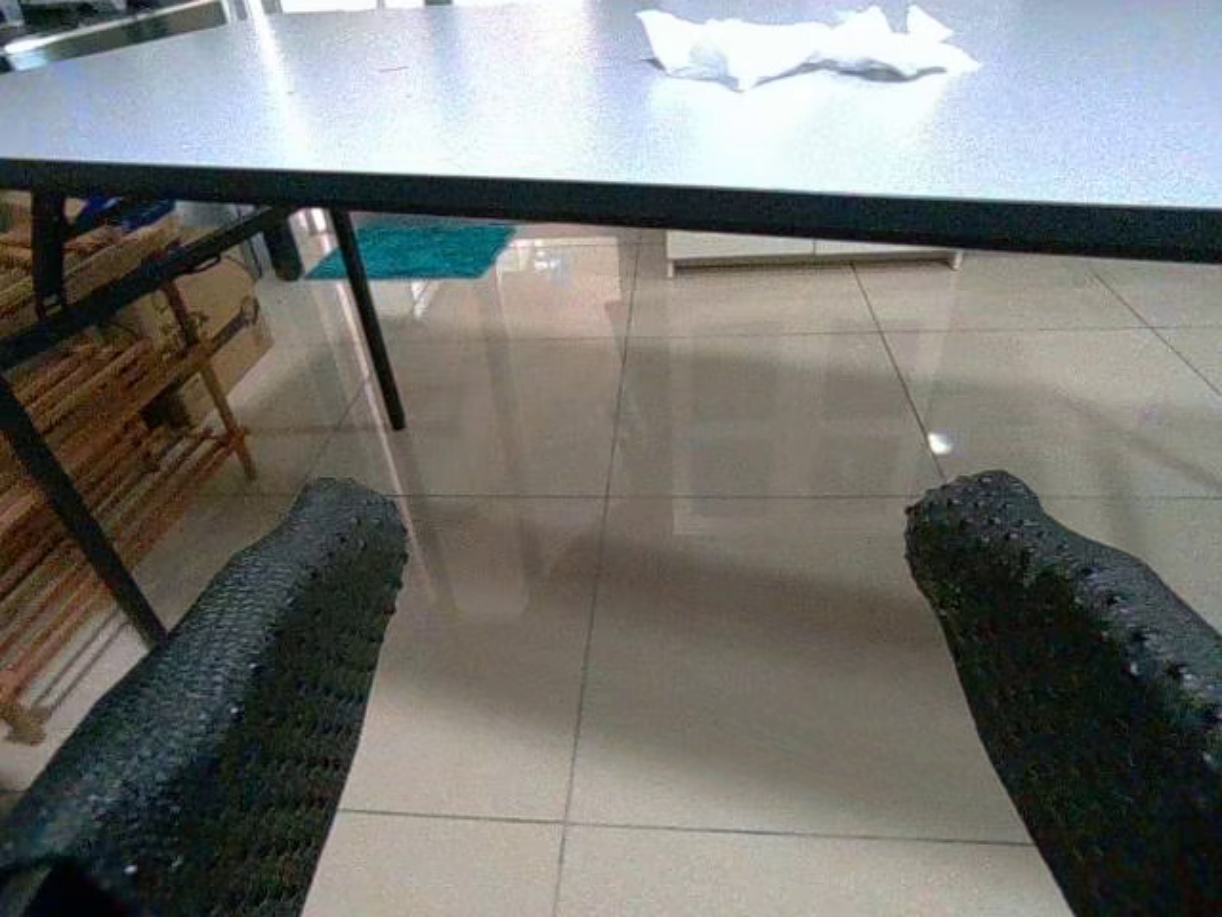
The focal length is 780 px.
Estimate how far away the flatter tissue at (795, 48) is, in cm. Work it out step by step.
Physical size ≈ 19.8 cm
Endpoints: (654, 51), (956, 46)
Size in pixels = sqrt((956 - 654)^2 + (51 - 46)^2) = 302 px
Depth = focal length * physical size / size in pixels = 780 * 19.8 / 302 = 51.1 cm
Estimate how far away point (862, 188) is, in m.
0.325
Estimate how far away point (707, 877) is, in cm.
75.5
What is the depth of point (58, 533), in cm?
102.1
